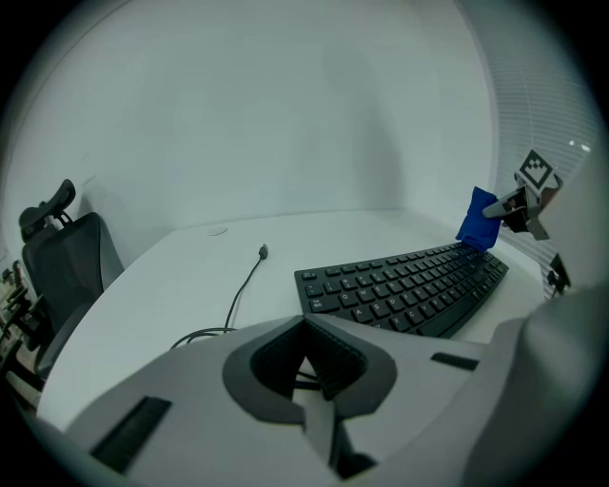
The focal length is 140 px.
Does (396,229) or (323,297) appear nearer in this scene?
(323,297)

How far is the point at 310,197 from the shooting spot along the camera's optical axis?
40.9cm

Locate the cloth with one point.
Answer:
(478,220)

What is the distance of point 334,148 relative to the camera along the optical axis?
1.212 ft

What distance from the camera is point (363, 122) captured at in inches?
14.01

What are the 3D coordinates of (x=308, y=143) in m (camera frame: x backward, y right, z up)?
(-0.347, 0.006, 0.278)

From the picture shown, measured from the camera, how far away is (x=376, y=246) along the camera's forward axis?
248 millimetres

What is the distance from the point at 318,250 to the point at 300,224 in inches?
4.64

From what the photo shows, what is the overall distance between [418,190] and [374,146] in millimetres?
284

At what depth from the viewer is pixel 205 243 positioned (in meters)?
0.272

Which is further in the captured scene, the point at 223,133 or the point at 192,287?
the point at 223,133

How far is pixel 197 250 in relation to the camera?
0.244m

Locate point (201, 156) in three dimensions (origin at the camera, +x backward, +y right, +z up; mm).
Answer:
(-284, -269, 224)

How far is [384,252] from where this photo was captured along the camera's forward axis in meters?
0.232

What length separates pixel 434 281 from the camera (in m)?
0.140

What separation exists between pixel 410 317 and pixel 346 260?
0.397 ft

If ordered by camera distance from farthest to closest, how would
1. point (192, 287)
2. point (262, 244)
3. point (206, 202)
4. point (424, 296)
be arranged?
1. point (206, 202)
2. point (262, 244)
3. point (192, 287)
4. point (424, 296)

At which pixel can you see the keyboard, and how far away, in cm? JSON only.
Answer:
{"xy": [404, 290], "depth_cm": 13.7}

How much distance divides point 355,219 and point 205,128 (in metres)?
0.460
